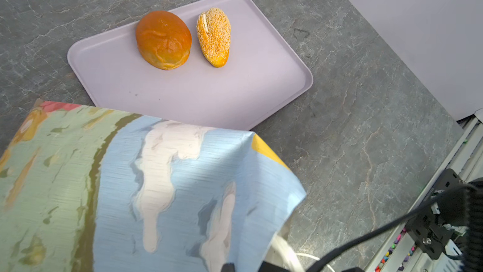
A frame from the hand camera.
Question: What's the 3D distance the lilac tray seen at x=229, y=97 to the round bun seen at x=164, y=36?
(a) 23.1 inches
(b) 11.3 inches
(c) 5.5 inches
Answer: c

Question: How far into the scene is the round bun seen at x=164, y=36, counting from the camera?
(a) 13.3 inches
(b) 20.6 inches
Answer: a

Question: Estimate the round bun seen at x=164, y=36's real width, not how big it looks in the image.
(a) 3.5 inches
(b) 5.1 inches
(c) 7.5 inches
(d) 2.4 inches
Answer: a

